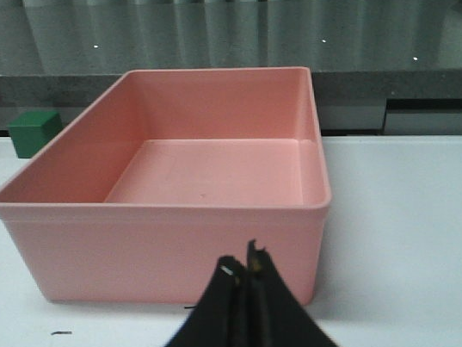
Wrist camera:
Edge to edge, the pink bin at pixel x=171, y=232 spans 239 mm.
